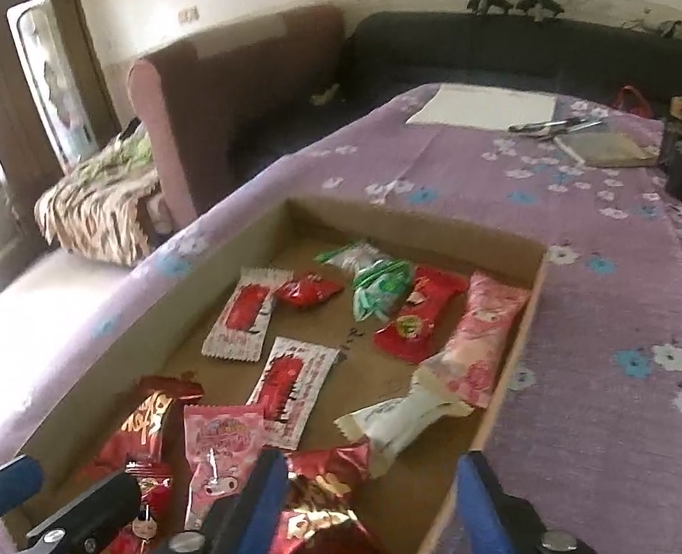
Of the point at x=636, y=124 and the point at x=550, y=83, the lower depth value goes to the point at x=636, y=124.
The camera sees the point at x=294, y=111 at a depth of 148.7 centimeters.
The point at x=209, y=398 sits 22.8 centimeters from the camera.
distance from the point at x=514, y=355 to the point at x=544, y=287 is roughly 10.5 centimeters
Along the camera's viewing axis, the point at x=544, y=287 is 25.9 centimeters out.
The point at x=514, y=355 appears at a camera distance of 17.5 centimeters.
Going straight from the point at x=209, y=398 to the point at x=550, y=83 covers 143.2 centimeters.
